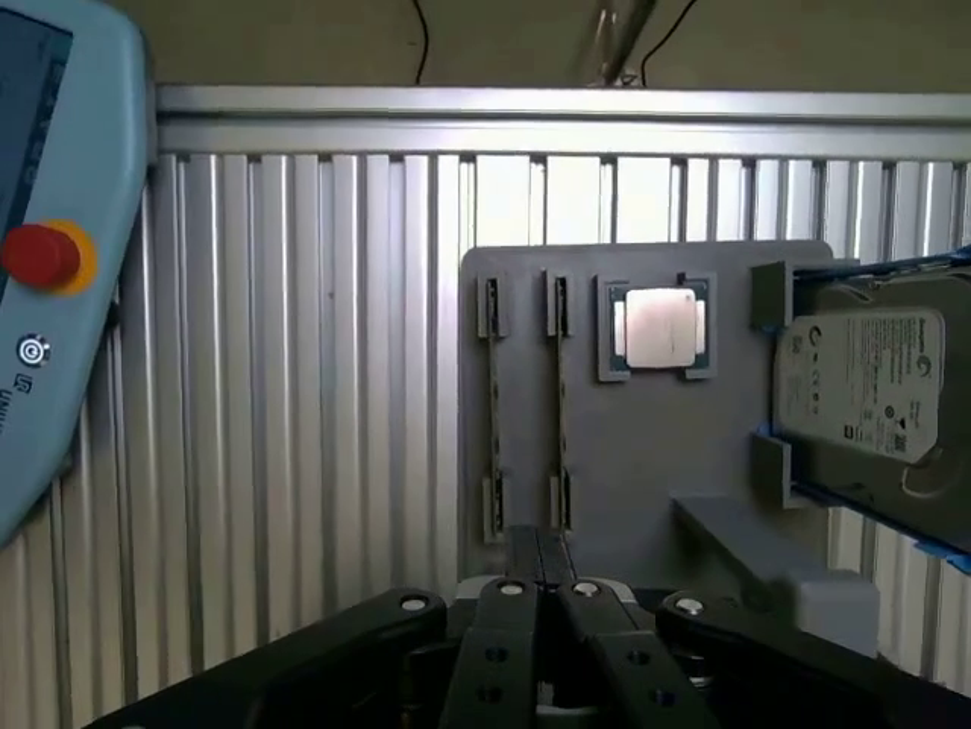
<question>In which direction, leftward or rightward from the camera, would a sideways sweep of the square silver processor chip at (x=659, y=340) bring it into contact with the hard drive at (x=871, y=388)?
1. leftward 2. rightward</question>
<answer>2. rightward</answer>
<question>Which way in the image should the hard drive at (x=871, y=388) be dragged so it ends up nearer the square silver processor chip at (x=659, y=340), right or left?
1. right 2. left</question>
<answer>2. left</answer>
